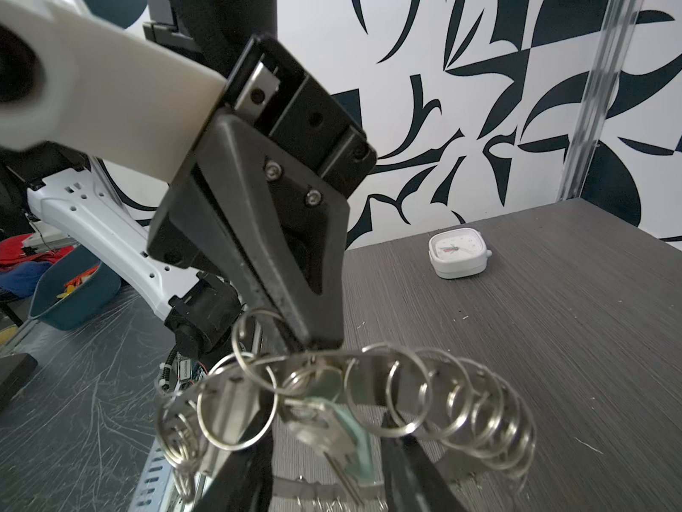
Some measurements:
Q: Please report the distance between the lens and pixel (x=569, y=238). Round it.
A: Roughly 0.56 m.
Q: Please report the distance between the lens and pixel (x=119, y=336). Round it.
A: Roughly 0.54 m.
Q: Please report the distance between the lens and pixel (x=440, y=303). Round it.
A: Roughly 0.48 m.
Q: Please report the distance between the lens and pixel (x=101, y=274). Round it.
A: Roughly 0.59 m.
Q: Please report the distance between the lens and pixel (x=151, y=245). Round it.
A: Roughly 0.12 m.
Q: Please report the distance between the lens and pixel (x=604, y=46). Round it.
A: Roughly 0.57 m.
